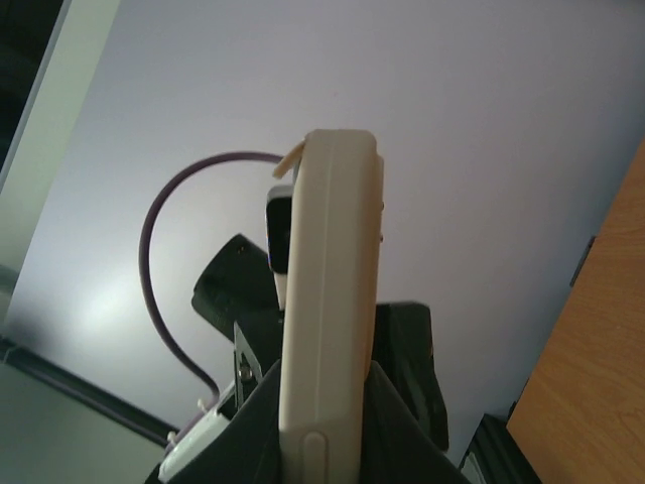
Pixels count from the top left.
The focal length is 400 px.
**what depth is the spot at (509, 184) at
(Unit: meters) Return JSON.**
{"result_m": 0.652}

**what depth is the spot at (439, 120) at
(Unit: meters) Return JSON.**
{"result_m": 0.667}

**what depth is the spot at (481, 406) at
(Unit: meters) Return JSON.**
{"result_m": 0.664}

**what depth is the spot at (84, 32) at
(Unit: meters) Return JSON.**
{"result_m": 0.892}

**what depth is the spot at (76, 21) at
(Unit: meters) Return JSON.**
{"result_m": 0.900}

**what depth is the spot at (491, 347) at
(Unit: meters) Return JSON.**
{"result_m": 0.660}

